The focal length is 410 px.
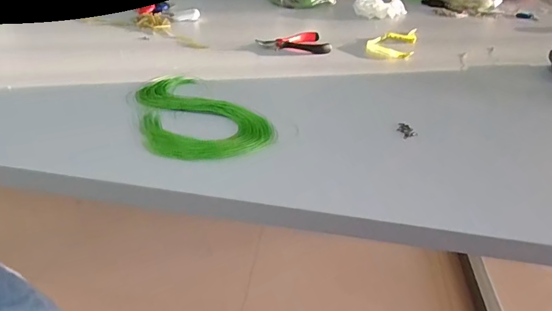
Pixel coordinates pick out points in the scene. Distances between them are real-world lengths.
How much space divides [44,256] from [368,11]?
949mm

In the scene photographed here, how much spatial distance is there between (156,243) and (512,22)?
1077 mm

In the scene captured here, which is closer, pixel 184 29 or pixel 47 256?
pixel 184 29

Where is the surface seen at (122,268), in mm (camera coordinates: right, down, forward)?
(-408, 299, 1101)

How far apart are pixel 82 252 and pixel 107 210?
11.8 cm

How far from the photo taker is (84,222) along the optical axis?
3.487 ft

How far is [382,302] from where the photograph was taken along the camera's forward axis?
1151 millimetres

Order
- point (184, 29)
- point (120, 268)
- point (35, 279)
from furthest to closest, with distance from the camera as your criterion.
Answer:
point (120, 268)
point (35, 279)
point (184, 29)

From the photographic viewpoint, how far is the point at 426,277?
1156 millimetres

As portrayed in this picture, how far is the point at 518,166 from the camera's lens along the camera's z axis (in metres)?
0.72

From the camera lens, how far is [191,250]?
1.17 meters

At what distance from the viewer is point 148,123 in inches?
17.64

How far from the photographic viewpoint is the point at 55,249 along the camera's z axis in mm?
1025

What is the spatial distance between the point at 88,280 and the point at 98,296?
0.164ft

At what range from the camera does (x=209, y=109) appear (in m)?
0.47

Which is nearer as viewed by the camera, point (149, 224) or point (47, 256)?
point (47, 256)

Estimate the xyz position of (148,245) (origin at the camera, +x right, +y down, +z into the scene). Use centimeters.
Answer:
(-34.9, 24.6, 113.2)

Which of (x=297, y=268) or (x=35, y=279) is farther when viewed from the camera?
(x=297, y=268)

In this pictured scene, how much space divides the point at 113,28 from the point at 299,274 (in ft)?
2.68

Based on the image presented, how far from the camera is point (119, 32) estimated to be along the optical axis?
0.69 metres

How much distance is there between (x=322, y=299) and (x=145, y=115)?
2.938 ft

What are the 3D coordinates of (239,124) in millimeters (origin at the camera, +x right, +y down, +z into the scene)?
(-40, -35, 461)

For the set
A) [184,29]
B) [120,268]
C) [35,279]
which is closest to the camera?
[184,29]
